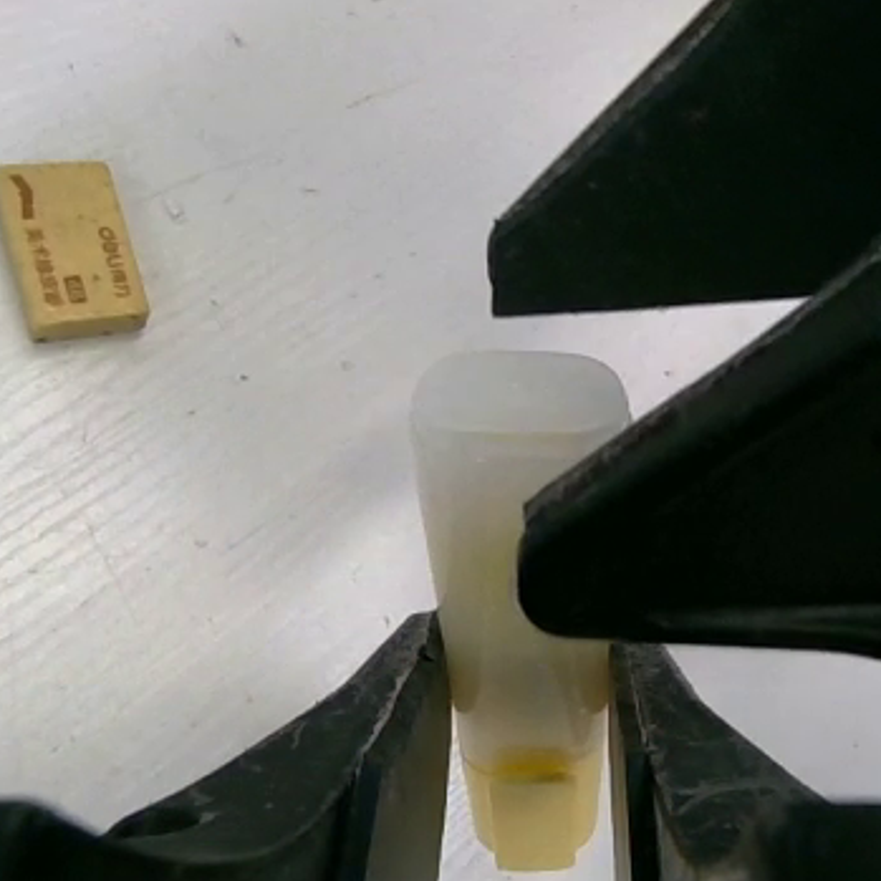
Q: In a photo editor, should I drag the small yellow block at (x=69, y=246) left or right to bring it horizontally closer to the pale tube?
A: right
Q: With a horizontal ruler's zero at the left edge of the photo, which has the smaller reading, the pale tube or the small yellow block at (x=69, y=246)?
A: the small yellow block
Q: Would the pale tube need a longer hook than the small yellow block at (x=69, y=246) to pull it in to the camera?
A: no
